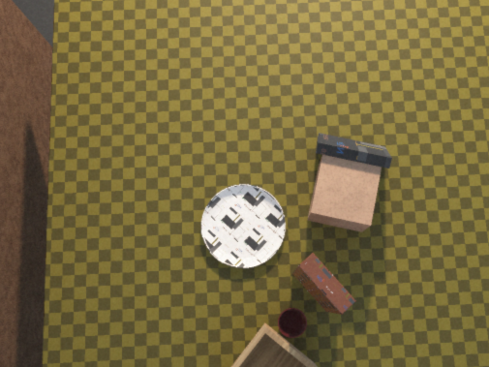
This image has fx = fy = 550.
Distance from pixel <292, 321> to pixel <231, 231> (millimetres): 201
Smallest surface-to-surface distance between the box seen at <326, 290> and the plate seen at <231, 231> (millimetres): 48
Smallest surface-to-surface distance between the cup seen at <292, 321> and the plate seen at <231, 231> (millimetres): 96
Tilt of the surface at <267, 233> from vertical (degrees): 90
